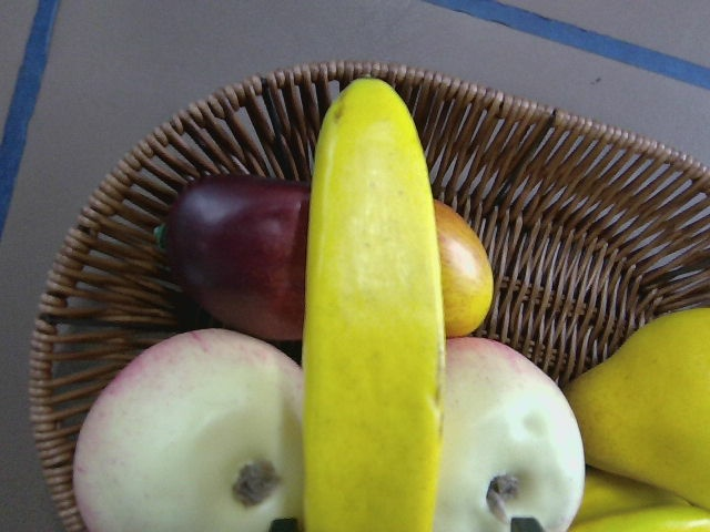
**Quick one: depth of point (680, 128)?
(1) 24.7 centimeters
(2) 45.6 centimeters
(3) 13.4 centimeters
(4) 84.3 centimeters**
1

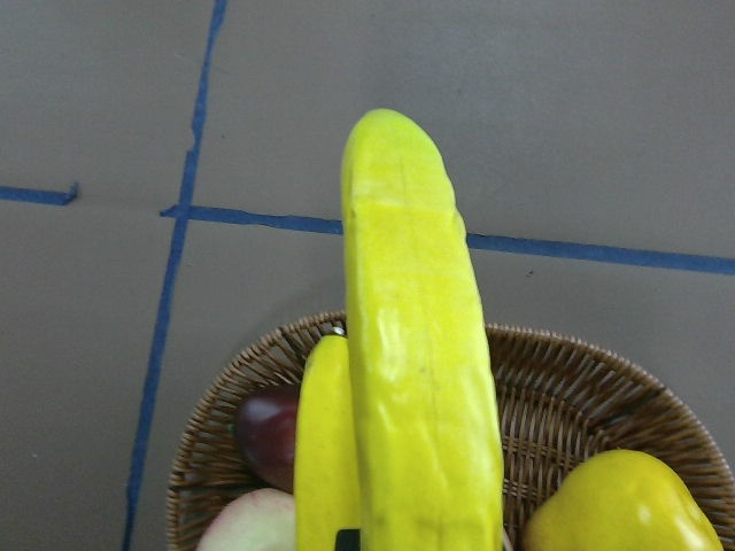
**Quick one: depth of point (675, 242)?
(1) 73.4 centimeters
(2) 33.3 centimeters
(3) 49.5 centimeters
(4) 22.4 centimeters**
2

